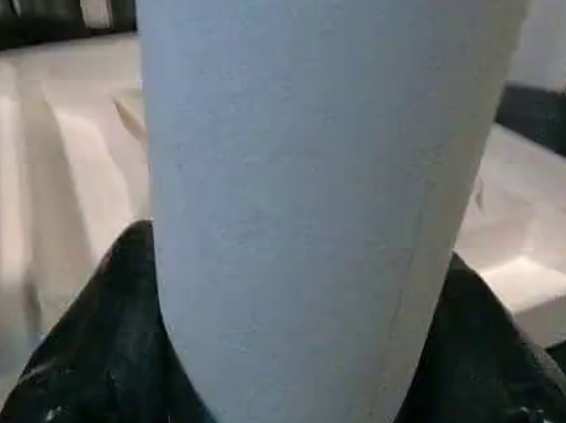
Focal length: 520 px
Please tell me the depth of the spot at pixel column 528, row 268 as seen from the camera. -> 28.1 cm or so.
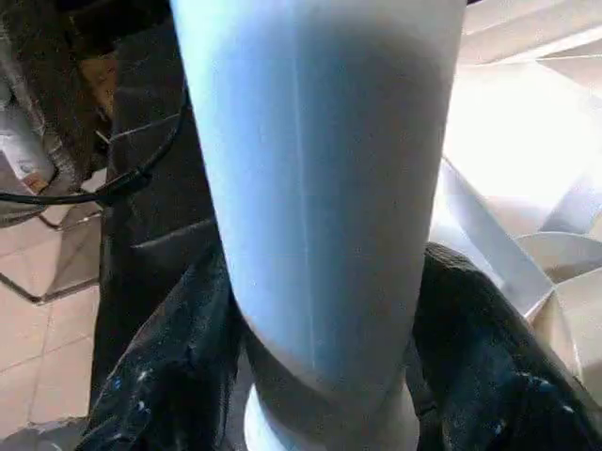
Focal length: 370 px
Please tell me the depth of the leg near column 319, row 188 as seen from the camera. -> 5.5 cm or so.
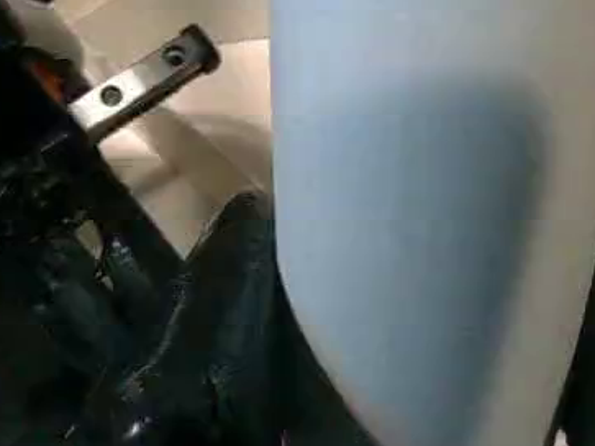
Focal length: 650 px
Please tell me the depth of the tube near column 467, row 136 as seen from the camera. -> 5.9 cm or so.
